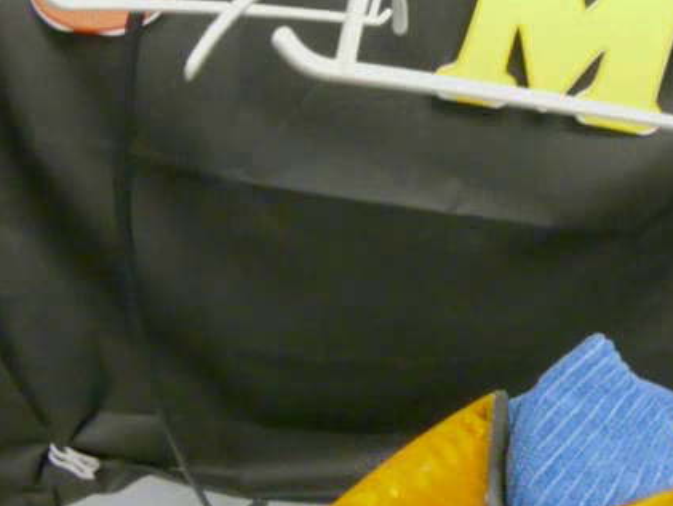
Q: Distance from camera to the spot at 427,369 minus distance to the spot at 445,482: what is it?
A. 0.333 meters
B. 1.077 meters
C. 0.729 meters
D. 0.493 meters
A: C
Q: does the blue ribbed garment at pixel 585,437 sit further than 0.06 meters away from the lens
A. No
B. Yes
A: B
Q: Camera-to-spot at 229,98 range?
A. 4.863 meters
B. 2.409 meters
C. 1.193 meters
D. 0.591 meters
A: D
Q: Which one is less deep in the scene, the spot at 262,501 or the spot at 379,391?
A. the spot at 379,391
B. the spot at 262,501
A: A
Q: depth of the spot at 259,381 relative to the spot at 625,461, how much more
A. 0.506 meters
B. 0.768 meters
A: B
